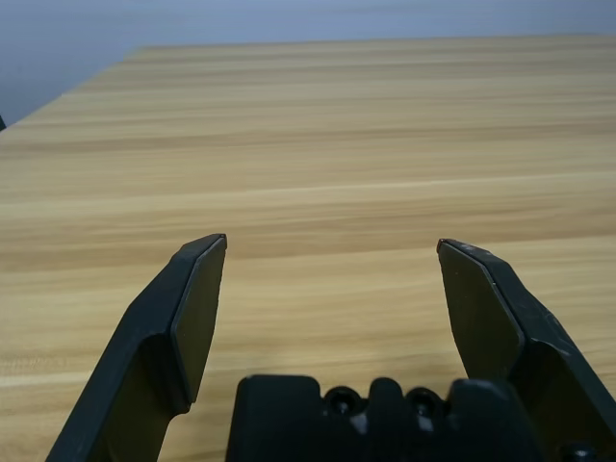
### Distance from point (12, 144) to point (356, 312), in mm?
457 millimetres

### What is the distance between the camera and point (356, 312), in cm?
19.7 centimetres

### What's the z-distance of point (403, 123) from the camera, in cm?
45.0 centimetres

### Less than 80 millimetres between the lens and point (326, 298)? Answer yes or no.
no

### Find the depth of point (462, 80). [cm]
61.0 centimetres

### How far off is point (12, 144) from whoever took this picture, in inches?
17.0 inches

